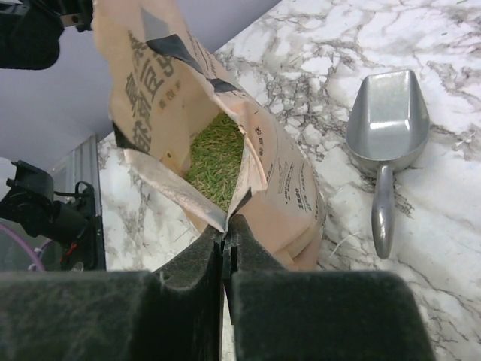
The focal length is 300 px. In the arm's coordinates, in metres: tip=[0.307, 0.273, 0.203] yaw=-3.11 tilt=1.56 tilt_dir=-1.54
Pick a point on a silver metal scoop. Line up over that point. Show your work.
Silver metal scoop: at (388, 124)
Going straight down, the gripper lands at: (228, 218)
Error right in the picture ≈ 0.122 m
Error up in the picture ≈ 0.192 m
Picture right, in the arm's axes = (cos(yaw), sin(yaw)) = (cos(-3.11), sin(-3.11)) = (-1.000, -0.032)
Picture up, in the arm's axes = (-sin(yaw), cos(yaw)) = (0.032, -1.000)
Move = error right × picture right + error up × picture up = 0.122 × (-1.000, -0.032) + 0.192 × (0.032, -1.000) = (-0.116, -0.196) m
New position = tip + move = (0.307, 0.273) + (-0.116, -0.196) = (0.191, 0.077) m
Distance to move = √((-0.116)² + (-0.196)²) = 0.228 m
Lined up before the move (within 0.02 m)? 0.228 ≥ 0.02, so no
